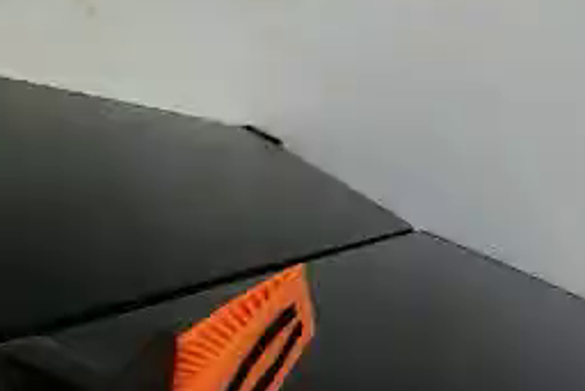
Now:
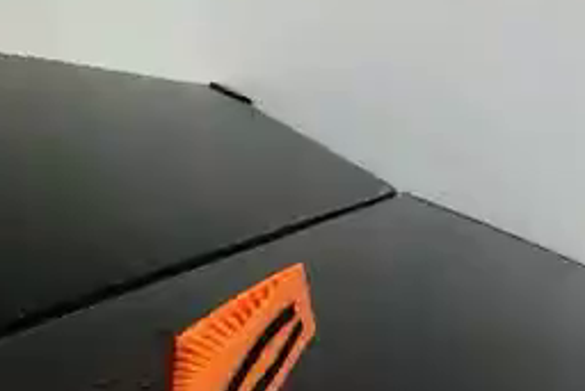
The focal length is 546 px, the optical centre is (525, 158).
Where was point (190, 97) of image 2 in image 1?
[227, 136]
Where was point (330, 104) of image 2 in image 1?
[353, 146]
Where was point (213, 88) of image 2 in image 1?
[248, 129]
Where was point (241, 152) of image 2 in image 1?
[277, 185]
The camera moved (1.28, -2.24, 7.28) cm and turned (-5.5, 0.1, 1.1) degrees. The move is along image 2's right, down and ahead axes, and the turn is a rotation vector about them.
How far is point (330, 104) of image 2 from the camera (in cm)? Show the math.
Same point in image 1: (353, 146)
Lens distortion: small
With the camera's turn undone = (353, 146) rotated by (5.5, -0.1, -1.1) degrees = (350, 97)
Disparity in x = 350 - 330 = 20 px
Pixels from centre = 350 - 525 = -175 px
Depth = (focal length * move right - pixels from centre * move ahead) / disparity = (546 * 1.28 - (-175) * 7.28) / 20 = (698.88 - (-1274)) / 20 = 1972.88 / 20 = 98.6 cm
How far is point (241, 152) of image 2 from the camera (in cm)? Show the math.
Same point in image 1: (277, 185)
Lens distortion: small
With the camera's turn undone = (277, 185) rotated by (5.5, -0.1, -1.1) degrees = (276, 137)
Disparity in x = 276 - 241 = 35 px
Pixels from centre = 276 - 525 = -249 px
Depth = (focal length * move right - pixels from centre * move ahead) / disparity = (546 * 1.28 - (-249) * 7.28) / 35 = (698.88 - (-1812.72)) / 35 = 2511.6 / 35 = 71.8 cm
